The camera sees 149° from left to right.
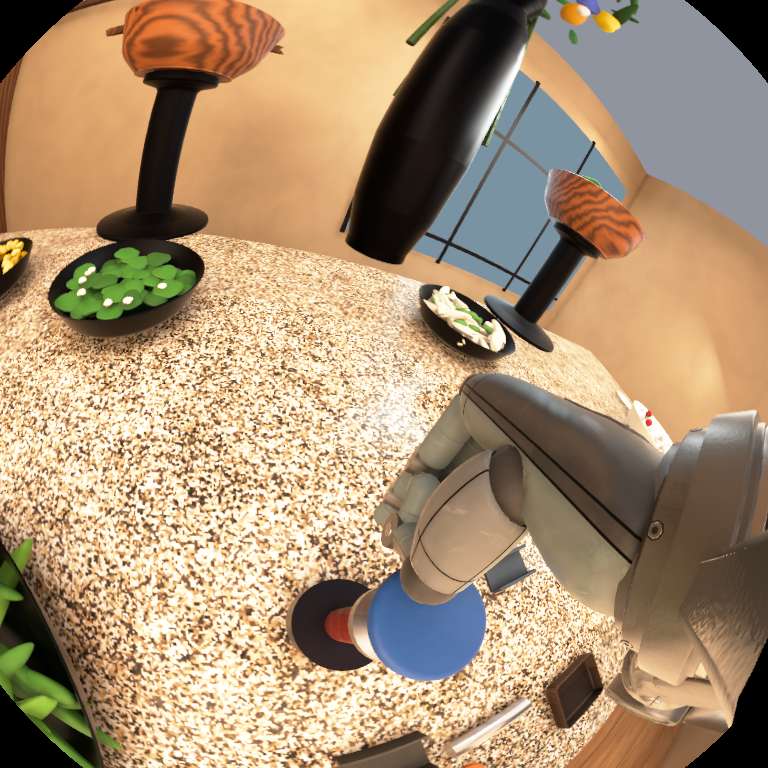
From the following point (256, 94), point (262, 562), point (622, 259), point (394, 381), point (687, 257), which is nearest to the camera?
point (262, 562)

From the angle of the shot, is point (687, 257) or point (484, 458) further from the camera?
point (687, 257)

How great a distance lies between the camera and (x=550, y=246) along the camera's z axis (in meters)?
2.097

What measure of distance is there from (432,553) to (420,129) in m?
1.115

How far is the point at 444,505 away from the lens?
8.7 centimetres

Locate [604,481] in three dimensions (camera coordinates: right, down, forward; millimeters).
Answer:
(48, 21, 49)

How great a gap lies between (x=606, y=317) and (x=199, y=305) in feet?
10.166

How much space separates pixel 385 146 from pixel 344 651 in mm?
1248

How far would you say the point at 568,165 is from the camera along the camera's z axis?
1526 millimetres

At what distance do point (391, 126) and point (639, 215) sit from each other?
2.776m

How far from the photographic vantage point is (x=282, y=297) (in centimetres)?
65.3

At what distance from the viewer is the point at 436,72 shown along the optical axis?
22.77 inches

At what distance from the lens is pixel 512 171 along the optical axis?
155.4 cm

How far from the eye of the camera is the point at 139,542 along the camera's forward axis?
211mm

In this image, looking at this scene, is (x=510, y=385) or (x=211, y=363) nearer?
(x=510, y=385)

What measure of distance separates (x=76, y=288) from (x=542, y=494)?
2.298 ft

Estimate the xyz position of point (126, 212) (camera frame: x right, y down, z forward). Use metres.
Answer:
(-0.885, -0.589, 0.607)

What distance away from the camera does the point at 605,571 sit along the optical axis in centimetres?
4.0

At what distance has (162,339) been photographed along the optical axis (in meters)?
0.415

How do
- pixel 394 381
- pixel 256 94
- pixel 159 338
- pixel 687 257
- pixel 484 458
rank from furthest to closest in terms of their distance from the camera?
pixel 687 257, pixel 256 94, pixel 394 381, pixel 159 338, pixel 484 458

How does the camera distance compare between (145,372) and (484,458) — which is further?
(145,372)

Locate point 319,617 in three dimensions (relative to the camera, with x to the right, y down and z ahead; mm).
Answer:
(-61, 221, 212)

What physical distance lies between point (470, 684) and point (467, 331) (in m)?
0.724
